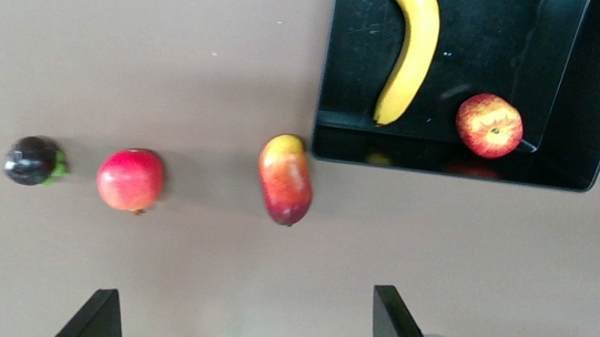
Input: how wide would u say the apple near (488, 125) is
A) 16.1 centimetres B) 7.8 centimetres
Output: B) 7.8 centimetres
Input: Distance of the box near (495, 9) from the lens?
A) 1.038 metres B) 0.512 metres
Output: B) 0.512 metres
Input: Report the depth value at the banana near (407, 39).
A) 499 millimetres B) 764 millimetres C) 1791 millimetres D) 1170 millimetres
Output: A) 499 millimetres
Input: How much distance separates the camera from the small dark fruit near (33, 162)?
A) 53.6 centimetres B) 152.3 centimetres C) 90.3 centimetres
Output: A) 53.6 centimetres
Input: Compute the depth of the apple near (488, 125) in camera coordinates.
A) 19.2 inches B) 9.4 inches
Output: A) 19.2 inches
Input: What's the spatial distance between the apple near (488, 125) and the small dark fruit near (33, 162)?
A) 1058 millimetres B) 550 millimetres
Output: B) 550 millimetres
